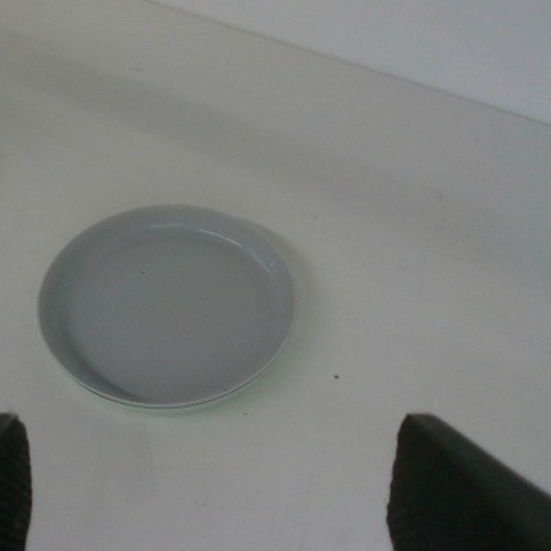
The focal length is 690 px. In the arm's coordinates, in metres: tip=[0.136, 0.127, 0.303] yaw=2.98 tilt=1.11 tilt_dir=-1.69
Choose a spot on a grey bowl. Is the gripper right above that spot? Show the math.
Grey bowl: pixel (175, 303)
Where the gripper would land: below the image
Gap right in the image ≈ -0.033 m
Gap up in the image ≈ 0.279 m
Image right, in the arm's axes = (cos(yaw), sin(yaw)) = (cos(2.98), sin(2.98)) = (-0.987, 0.161)
Image up, in the arm's axes = (-sin(yaw), cos(yaw)) = (-0.161, -0.987)
Move = gap right × image right + gap up × image up = -0.033 × (-0.987, 0.161) + 0.279 × (-0.161, -0.987) = (-0.012, -0.281) m
New position = tip + move = (0.136, 0.127) + (-0.012, -0.281) = (0.124, -0.154) m
Distance to move = √((-0.012)² + (-0.281)²) = 0.281 m
Lined up (within 0.02 m)? 0.281 ≥ 0.02, so no
